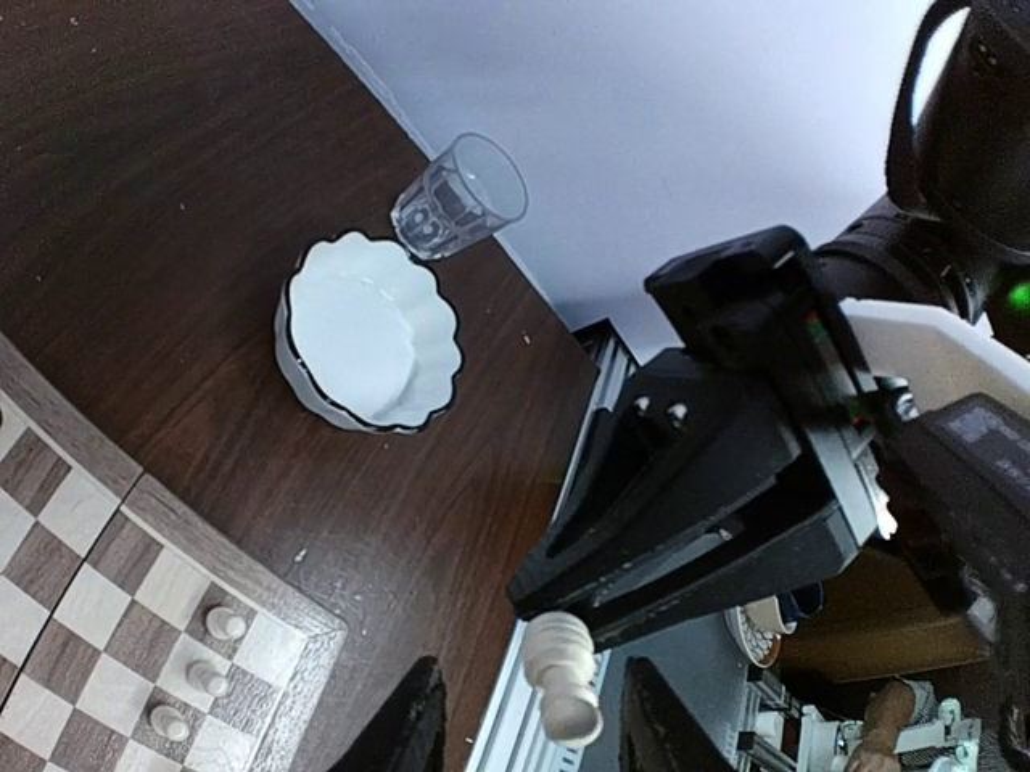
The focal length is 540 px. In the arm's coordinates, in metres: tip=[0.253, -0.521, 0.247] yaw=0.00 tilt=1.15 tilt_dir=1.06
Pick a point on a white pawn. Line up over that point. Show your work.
White pawn: at (169, 724)
Spot straight below the gripper: (219, 644)
Gap right in the picture ~ -0.023 m
Gap up in the picture ~ -0.043 m
Picture right, in the arm's axes = (cos(yaw), sin(yaw)) = (cos(0.00), sin(0.00)) = (1.000, 0.000)
Picture up, in the arm's axes = (-sin(yaw), cos(yaw)) = (0.000, 1.000)
Move = gap right * picture right + gap up * picture up = -0.023 * (1.000, 0.000) + (-0.043) * (0.000, 1.000) = (-0.023, -0.043) m
New position = tip + move = (0.253, -0.521) + (-0.023, -0.043) = (0.230, -0.564) m
Distance to move = sqrt((-0.023)**2 + (-0.043)**2) = 0.049 m
Lined up already (within 0.02 m)? 0.049 >= 0.02, so no
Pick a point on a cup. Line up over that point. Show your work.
Cup: at (470, 192)
Spot straight below the gripper: (219, 644)
Gap right in the picture ~ 0.082 m
Gap up in the picture ~ 0.321 m
Picture right, in the arm's axes = (cos(yaw), sin(yaw)) = (cos(0.00), sin(0.00)) = (1.000, 0.000)
Picture up, in the arm's axes = (-sin(yaw), cos(yaw)) = (0.000, 1.000)
Move = gap right * picture right + gap up * picture up = 0.082 * (1.000, 0.000) + 0.321 * (0.000, 1.000) = (0.082, 0.321) m
New position = tip + move = (0.253, -0.521) + (0.082, 0.321) = (0.335, -0.200) m
Distance to move = sqrt(0.082**2 + 0.321**2) = 0.331 m
Lined up already (within 0.02 m)? 0.331 >= 0.02, so no
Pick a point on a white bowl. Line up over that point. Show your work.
White bowl: at (366, 328)
Spot straight below the gripper: (219, 644)
Gap right in the picture ~ 0.063 m
Gap up in the picture ~ 0.223 m
Picture right, in the arm's axes = (cos(yaw), sin(yaw)) = (cos(0.00), sin(0.00)) = (1.000, 0.000)
Picture up, in the arm's axes = (-sin(yaw), cos(yaw)) = (0.000, 1.000)
Move = gap right * picture right + gap up * picture up = 0.063 * (1.000, 0.000) + 0.223 * (0.000, 1.000) = (0.063, 0.223) m
New position = tip + move = (0.253, -0.521) + (0.063, 0.223) = (0.316, -0.298) m
Distance to move = sqrt(0.063**2 + 0.223**2) = 0.232 m
Lined up already (within 0.02 m)? 0.232 >= 0.02, so no
